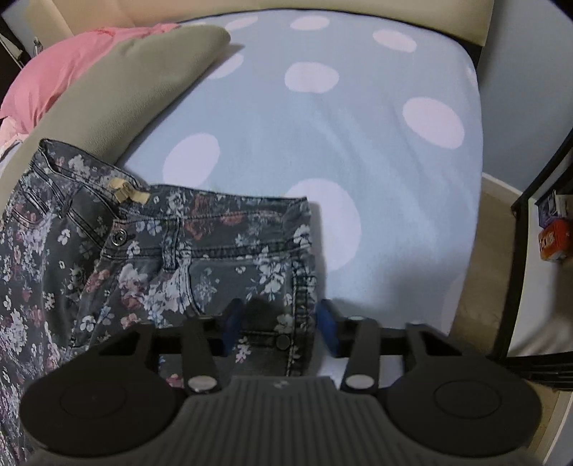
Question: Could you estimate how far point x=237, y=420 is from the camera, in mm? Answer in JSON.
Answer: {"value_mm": 43}

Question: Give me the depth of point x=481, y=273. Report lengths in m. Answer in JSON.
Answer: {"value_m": 0.547}

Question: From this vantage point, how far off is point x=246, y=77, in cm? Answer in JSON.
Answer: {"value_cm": 29.6}

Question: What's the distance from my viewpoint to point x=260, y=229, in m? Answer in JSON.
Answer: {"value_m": 0.188}

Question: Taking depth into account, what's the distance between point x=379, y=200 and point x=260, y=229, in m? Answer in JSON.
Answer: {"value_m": 0.094}

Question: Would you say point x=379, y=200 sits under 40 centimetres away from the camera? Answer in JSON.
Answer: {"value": true}

